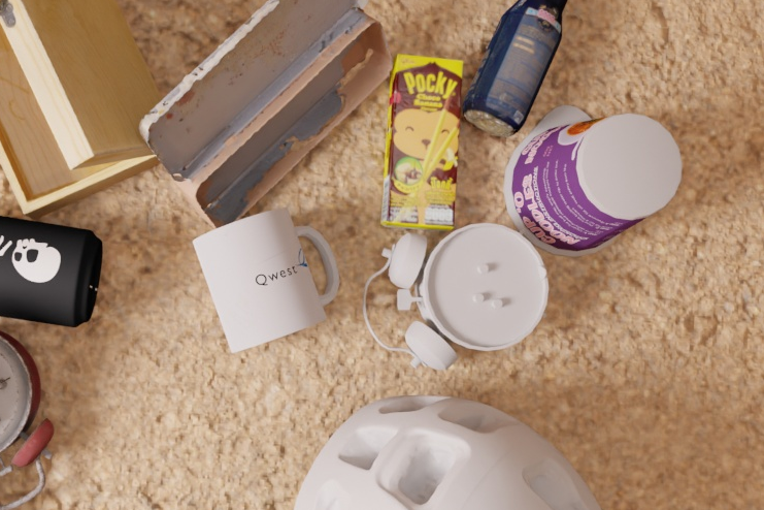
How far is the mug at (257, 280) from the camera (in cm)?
78.6
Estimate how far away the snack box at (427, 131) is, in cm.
82.5
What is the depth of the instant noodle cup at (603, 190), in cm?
78.7
